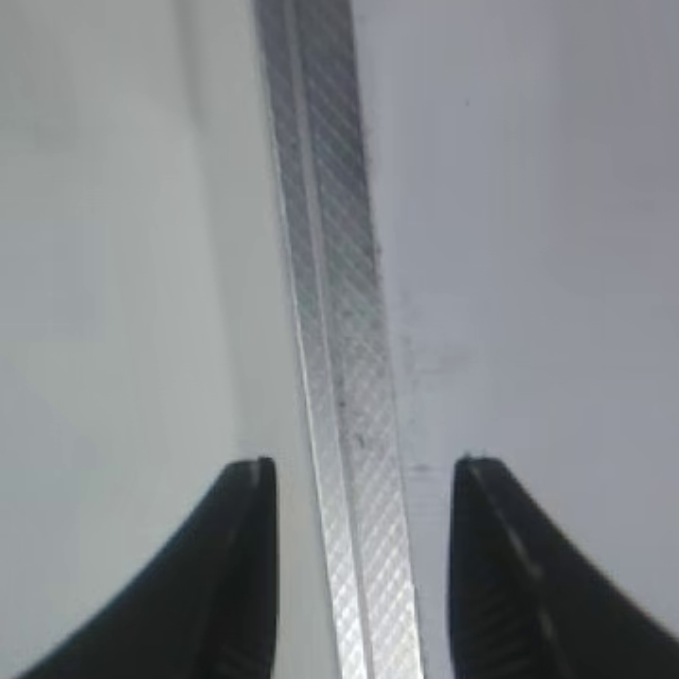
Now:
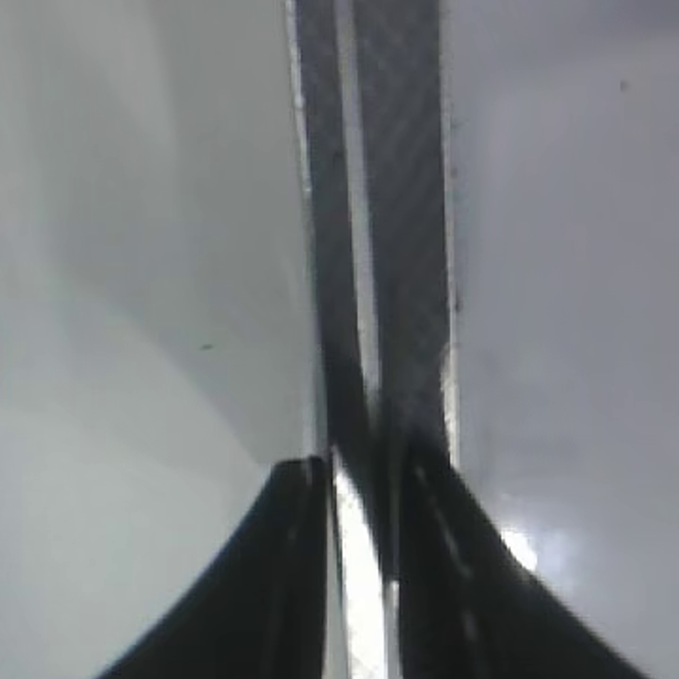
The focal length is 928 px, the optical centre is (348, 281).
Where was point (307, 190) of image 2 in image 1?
[281, 177]
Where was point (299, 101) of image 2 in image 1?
[274, 121]
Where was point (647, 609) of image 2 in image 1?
[531, 473]
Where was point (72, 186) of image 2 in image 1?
[137, 178]
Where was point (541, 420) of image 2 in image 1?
[443, 330]
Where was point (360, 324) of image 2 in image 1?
[319, 266]
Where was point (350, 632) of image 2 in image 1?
[324, 497]
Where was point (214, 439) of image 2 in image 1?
[226, 348]
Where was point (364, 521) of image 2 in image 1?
[329, 409]
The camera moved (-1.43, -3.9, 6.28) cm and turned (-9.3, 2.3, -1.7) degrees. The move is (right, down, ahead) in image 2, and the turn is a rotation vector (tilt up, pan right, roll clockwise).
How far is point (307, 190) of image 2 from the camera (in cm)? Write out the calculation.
Match in image 1: (281, 177)
Lens distortion: small
Corrected for the turn = (281, 177) rotated by (9.3, -2.3, 1.7) degrees = (246, 17)
Shift in y = 17 - 190 = -173 px
Pixels from centre = 17 - 281 = -264 px
Depth = (focal length · move down - pixels from centre · move ahead) / shift = (928 · (-3.9) - (-264) · 6.28) / (-173) = (-3619.2 - (-1657.92)) / (-173) = -1961.28 / (-173) = 11.3 cm
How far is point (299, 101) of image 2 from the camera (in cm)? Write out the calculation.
Match in image 1: (274, 121)
Lens distortion: small
Corrected for the turn = (274, 121) rotated by (9.3, -2.3, 1.7) degrees = (240, -44)
Shift in y = -44 - 101 = -145 px
Pixels from centre = -44 - 281 = -325 px
Depth = (focal length · move down - pixels from centre · move ahead) / shift = (928 · (-3.9) - (-325) · 6.28) / (-145) = (-3619.2 - (-2041)) / (-145) = -1578.2 / (-145) = 10.9 cm
